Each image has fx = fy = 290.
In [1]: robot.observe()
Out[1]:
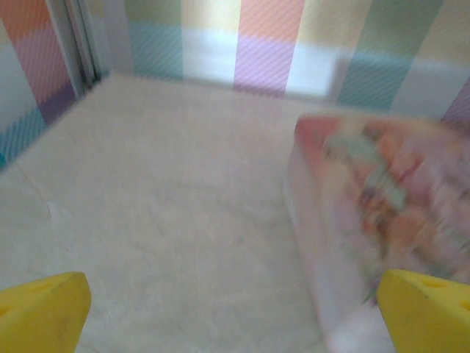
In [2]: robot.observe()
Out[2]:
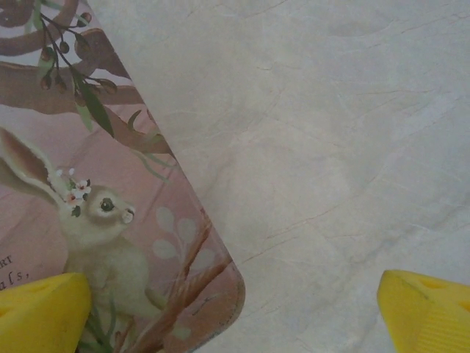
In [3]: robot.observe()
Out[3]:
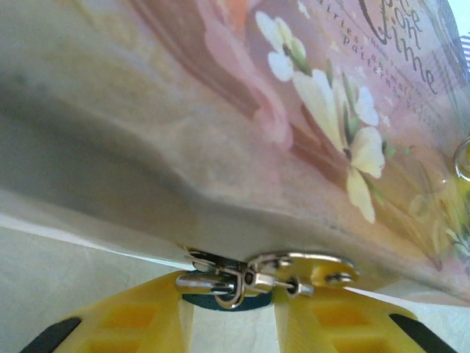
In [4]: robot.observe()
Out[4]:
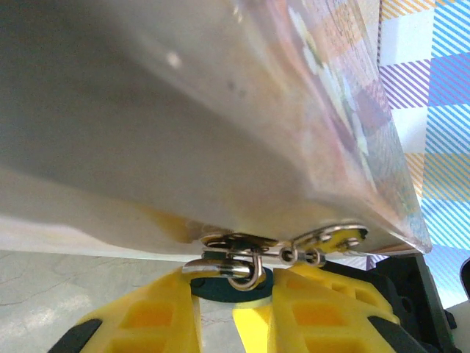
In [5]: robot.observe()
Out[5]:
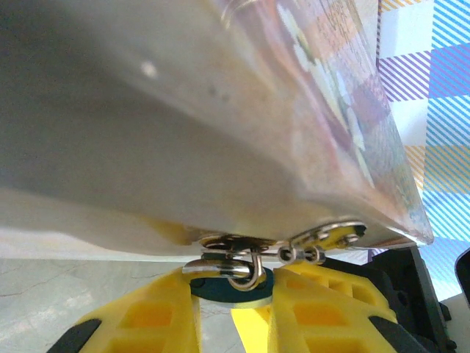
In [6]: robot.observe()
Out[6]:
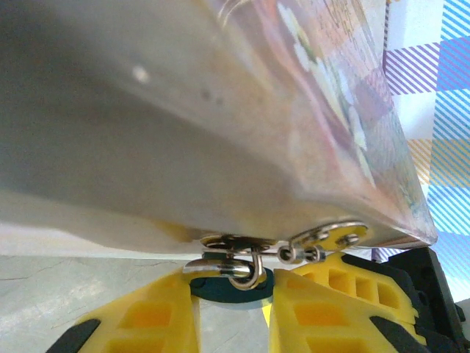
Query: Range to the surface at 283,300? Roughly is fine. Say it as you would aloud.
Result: seven centimetres
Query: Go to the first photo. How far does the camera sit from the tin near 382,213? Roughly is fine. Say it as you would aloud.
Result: eighteen centimetres
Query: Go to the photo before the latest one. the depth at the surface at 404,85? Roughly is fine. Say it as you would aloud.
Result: fifty-six centimetres
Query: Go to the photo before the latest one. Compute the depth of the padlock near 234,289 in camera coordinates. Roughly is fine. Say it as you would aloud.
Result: eight centimetres
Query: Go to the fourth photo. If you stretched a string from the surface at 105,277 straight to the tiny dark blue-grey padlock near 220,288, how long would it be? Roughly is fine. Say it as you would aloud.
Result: ten centimetres
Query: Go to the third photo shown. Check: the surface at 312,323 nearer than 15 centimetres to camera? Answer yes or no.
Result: yes
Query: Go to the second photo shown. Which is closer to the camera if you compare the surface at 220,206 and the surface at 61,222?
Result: the surface at 61,222
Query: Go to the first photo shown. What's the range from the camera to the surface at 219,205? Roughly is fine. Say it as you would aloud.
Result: twenty-nine centimetres
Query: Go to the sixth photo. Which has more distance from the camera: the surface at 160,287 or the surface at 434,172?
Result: the surface at 434,172
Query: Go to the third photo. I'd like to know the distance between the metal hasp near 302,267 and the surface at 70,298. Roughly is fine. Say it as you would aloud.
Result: seven centimetres
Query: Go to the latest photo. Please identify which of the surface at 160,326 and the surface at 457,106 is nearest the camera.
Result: the surface at 160,326
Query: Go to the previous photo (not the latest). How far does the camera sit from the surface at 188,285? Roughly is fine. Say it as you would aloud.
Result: eight centimetres
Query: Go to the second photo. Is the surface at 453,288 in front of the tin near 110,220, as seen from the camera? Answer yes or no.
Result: yes
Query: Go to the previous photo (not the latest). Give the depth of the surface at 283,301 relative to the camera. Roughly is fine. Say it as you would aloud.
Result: seven centimetres
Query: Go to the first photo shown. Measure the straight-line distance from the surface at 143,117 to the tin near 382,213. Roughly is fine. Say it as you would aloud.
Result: thirty-two centimetres
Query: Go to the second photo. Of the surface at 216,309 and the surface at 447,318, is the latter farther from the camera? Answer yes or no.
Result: no
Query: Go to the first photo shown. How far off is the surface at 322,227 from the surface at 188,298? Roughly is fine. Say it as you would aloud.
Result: eleven centimetres
